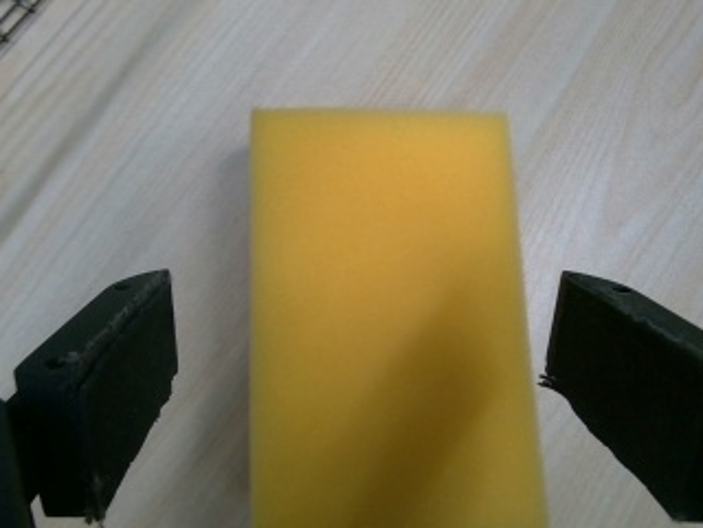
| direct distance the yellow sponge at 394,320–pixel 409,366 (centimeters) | 1.2 |
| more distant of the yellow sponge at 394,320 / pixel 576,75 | pixel 576,75 |
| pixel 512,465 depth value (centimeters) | 11.5 |
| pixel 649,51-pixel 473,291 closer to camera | pixel 473,291 |
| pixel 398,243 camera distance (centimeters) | 12.0 |
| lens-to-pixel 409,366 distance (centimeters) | 11.5 |
